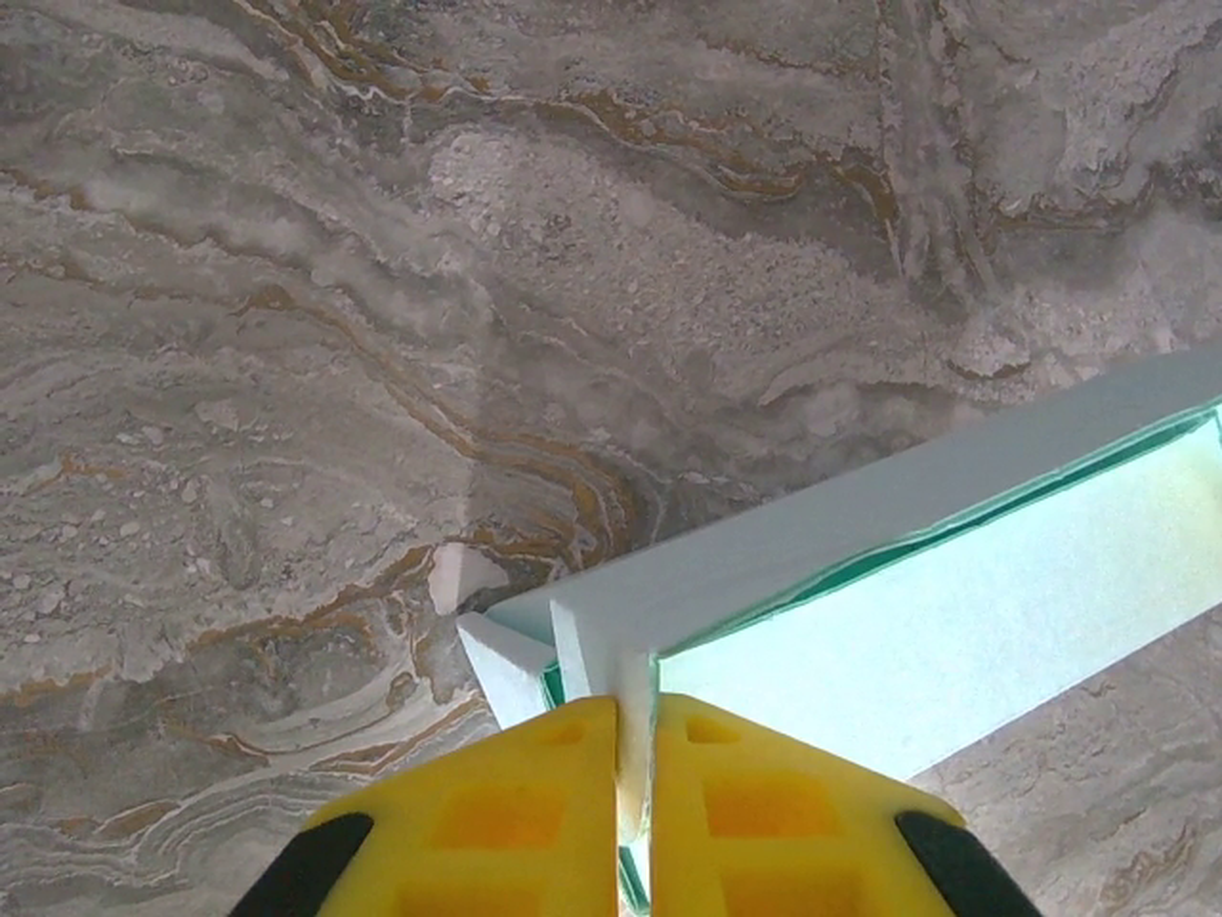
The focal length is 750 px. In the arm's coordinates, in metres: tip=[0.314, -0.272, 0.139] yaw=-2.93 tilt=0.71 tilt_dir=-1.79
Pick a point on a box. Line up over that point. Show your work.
Box: pixel (955, 610)
Spot straight below the gripper: (495, 670)
Offset right in the image ≈ 0.063 m
Offset up in the image ≈ 0.015 m
Image right, in the arm's axes = (cos(yaw), sin(yaw)) = (cos(-2.93), sin(-2.93)) = (-0.978, -0.210)
Image up, in the arm's axes = (-sin(yaw), cos(yaw)) = (0.210, -0.978)
Move = offset right × image right + offset up × image up = 0.063 × (-0.978, -0.210) + 0.015 × (0.210, -0.978) = (-0.058, -0.028) m
Target = tip + move = (0.314, -0.272) + (-0.058, -0.028) = (0.256, -0.300) m
Distance to move = √((-0.058)² + (-0.028)²) = 0.064 m
Lined up already (within 0.02 m)? 0.064 ≥ 0.02, so no
